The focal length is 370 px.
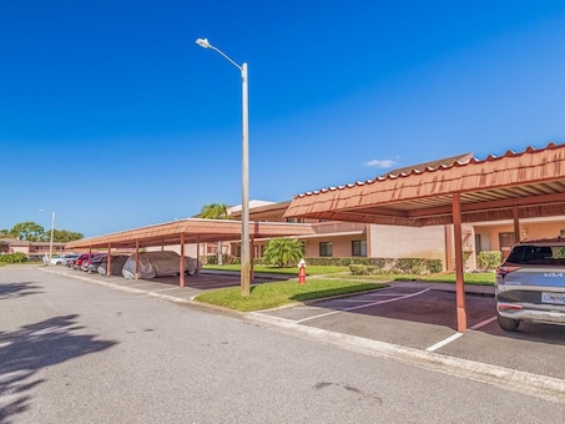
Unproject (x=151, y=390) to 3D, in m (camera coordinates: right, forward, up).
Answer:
(-1.63, 4.64, -2.25)

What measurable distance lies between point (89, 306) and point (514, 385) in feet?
41.2

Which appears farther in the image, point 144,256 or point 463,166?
point 144,256

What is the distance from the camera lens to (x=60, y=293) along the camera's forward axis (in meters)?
16.9

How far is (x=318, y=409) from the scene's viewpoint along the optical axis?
3943 mm

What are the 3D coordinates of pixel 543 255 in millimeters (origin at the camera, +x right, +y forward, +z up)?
(4671, 6399, -779)

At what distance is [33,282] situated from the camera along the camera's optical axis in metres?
23.6

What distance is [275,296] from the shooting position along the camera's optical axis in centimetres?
1276

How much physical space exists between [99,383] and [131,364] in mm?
835

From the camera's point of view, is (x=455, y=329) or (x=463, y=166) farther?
(x=455, y=329)

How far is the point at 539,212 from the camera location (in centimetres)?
1117

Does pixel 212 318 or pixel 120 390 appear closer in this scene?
pixel 120 390

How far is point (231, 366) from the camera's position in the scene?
18.4 feet

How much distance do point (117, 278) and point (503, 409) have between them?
1014 inches

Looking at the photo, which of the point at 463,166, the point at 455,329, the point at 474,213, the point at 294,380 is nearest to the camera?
the point at 294,380

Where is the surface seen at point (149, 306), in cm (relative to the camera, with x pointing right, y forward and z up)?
(-442, 1251, -317)

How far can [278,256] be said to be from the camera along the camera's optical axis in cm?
3170

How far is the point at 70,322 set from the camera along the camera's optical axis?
9666 millimetres

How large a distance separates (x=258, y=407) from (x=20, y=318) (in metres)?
9.33

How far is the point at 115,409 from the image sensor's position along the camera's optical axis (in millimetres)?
4096

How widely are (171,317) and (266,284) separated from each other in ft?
22.8

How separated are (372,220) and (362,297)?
305cm

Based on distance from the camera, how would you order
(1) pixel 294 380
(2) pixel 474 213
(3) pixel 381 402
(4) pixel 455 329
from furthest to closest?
(2) pixel 474 213
(4) pixel 455 329
(1) pixel 294 380
(3) pixel 381 402
